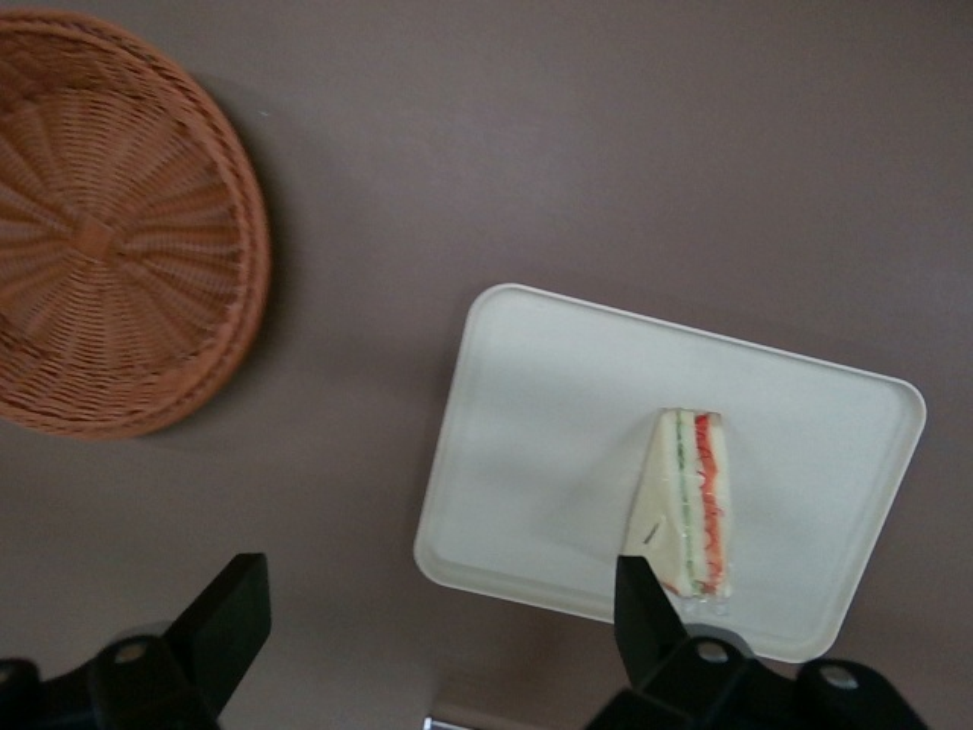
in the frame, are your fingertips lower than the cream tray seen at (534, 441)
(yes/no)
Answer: Yes.
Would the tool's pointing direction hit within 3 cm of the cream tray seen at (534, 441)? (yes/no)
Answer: No
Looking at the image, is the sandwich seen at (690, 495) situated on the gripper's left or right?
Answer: Should be right.
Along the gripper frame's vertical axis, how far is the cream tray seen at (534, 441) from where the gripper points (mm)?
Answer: It's 58 mm down in the gripper's frame.
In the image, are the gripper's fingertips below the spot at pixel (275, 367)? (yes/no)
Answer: Yes.
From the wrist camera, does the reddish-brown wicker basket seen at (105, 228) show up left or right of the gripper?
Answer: Confirmed: left.
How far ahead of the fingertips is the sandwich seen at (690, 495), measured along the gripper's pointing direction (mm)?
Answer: Around 261 mm to go.
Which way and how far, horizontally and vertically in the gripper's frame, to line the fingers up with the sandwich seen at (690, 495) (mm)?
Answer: Go 162 mm right and 82 mm down.
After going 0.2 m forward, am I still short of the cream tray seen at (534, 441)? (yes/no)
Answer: Yes
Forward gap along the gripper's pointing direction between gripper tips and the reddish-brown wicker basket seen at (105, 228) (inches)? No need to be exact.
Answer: Approximately 12 in.
